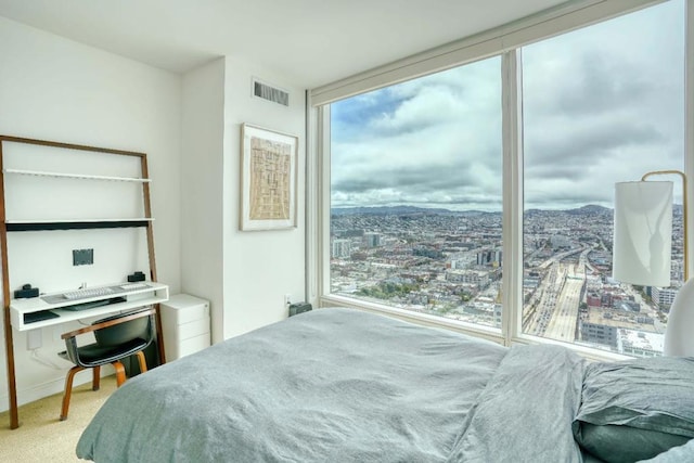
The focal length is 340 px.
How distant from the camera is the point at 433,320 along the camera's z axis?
116 inches

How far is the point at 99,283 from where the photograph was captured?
2820 millimetres

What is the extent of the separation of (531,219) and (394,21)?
175cm

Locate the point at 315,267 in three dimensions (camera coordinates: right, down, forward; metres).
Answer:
(-0.36, 0.40, 3.79)

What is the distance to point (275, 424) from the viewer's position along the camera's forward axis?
3.50 feet

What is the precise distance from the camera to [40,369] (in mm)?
2549

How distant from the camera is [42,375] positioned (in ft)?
8.38

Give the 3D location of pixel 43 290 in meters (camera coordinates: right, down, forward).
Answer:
(-2.25, 0.44, 2.53)

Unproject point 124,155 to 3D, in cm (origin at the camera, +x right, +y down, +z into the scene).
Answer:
(-194, -66, 296)

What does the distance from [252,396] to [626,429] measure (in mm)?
1127

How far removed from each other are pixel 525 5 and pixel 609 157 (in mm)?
1135

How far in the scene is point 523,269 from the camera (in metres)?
2.55

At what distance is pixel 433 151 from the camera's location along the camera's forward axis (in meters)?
3.03

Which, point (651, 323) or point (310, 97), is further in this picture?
point (310, 97)

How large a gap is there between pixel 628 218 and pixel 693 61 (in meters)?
1.06

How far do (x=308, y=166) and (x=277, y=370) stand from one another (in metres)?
2.62

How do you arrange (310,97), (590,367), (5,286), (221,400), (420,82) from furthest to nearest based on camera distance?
(310,97) → (420,82) → (5,286) → (590,367) → (221,400)

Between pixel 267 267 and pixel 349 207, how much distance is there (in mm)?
1066

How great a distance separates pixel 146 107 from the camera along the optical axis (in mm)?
3096

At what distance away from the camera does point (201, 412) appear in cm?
110

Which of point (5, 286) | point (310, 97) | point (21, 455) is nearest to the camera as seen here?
point (21, 455)

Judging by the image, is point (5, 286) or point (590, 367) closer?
point (590, 367)

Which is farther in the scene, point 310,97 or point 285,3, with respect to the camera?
point 310,97
